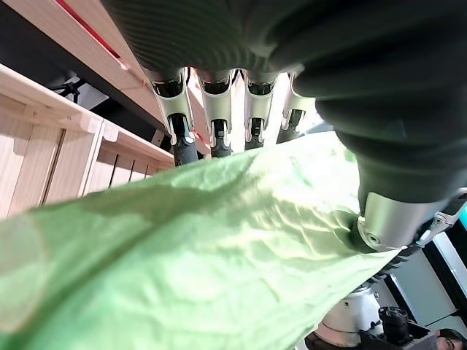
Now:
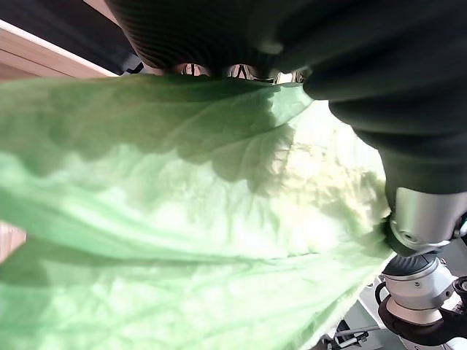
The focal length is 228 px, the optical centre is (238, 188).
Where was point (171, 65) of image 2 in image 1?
on the gripper
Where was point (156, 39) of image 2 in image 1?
on the gripper
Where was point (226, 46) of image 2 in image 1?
on the gripper
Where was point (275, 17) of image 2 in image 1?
on the gripper
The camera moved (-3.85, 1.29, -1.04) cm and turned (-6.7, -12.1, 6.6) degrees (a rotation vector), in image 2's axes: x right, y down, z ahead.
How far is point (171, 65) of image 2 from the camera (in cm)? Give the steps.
In image 1: it moves with the camera, so can't triangulate
Estimated depth: about 7.2 cm
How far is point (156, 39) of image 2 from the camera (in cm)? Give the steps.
In image 1: it moves with the camera, so can't triangulate
Estimated depth: about 6.0 cm
